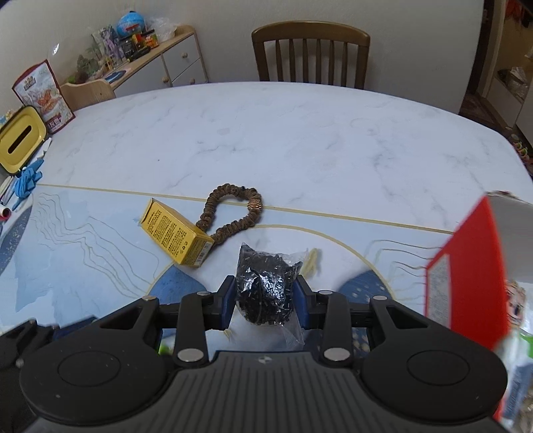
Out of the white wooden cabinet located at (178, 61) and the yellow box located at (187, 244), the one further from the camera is the white wooden cabinet.
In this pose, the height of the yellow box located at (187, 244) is 4 centimetres.
